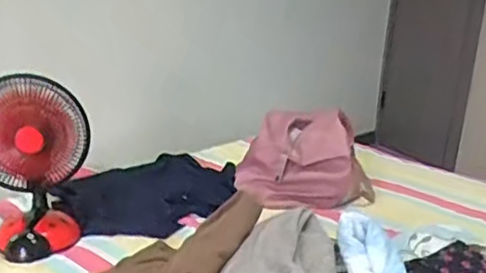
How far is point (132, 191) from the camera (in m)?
1.369
